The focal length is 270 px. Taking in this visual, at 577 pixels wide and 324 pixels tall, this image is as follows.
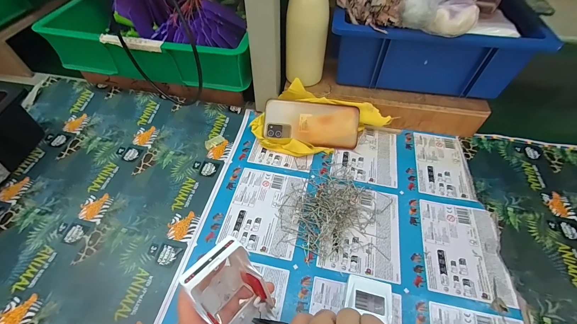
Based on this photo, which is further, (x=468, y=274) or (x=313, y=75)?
(x=313, y=75)

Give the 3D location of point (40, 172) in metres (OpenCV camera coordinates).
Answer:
(-0.409, 0.017, 0.446)

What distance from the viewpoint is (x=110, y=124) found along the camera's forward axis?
0.51 metres

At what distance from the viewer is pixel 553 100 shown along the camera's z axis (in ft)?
5.66

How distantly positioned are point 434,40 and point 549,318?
15.03 inches

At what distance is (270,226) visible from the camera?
39.2cm

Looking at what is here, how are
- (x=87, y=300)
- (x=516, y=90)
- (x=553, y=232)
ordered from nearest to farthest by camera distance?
1. (x=87, y=300)
2. (x=553, y=232)
3. (x=516, y=90)

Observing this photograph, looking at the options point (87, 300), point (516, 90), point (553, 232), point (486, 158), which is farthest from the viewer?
point (516, 90)

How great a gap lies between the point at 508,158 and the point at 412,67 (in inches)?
9.16

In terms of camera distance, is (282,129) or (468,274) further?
(282,129)

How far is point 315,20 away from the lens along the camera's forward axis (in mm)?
403

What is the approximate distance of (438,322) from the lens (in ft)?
1.05

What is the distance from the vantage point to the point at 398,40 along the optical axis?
0.40 m

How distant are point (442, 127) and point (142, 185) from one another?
0.53 meters

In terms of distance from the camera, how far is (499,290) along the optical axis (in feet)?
1.10

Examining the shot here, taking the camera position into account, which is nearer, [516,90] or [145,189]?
[145,189]

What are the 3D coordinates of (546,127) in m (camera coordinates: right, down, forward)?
(1.678, -0.227, 1.757)

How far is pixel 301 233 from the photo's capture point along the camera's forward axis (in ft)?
1.25

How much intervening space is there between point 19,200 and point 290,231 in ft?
1.38

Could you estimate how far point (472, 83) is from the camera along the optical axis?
433 mm

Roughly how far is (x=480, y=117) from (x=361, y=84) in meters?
0.21

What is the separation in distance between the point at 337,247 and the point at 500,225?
0.24m

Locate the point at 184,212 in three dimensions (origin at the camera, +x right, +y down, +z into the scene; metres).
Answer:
(-0.156, 0.077, 0.407)
